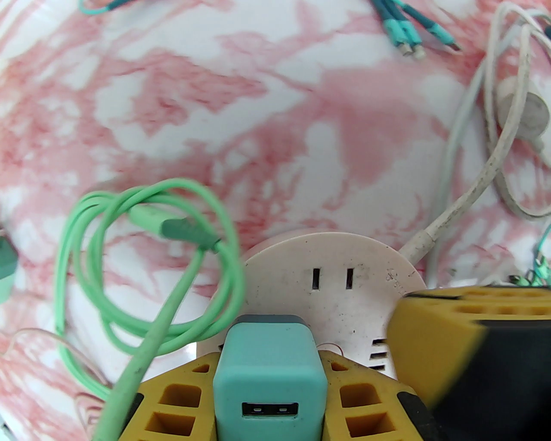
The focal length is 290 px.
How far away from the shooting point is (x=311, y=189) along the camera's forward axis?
0.13 metres

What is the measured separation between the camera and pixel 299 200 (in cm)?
12.8

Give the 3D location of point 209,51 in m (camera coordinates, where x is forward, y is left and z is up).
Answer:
(0.119, 0.028, 0.082)

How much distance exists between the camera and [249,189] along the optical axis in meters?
0.13

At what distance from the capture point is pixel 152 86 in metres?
0.12

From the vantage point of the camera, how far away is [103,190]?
0.13 m

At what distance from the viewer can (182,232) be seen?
0.09 metres

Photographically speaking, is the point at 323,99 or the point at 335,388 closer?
the point at 335,388

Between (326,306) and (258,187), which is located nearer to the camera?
(326,306)

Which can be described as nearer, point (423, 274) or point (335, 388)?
point (335, 388)

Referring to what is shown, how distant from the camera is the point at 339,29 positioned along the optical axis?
0.379 ft

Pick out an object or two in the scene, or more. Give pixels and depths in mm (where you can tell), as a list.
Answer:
- round white socket (340, 275): 100 mm
- teal plug (269, 365): 57 mm
- green cable (146, 259)
- white cord (467, 196)
- pink marbled bench (215, 86): 122 mm

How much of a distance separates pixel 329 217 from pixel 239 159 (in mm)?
47

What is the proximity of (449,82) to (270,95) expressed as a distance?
0.10 m

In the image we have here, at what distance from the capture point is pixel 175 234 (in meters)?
0.09

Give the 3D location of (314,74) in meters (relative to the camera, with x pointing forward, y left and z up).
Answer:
(0.120, -0.022, 0.068)

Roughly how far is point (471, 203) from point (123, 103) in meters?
0.19

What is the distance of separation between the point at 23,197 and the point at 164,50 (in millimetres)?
126
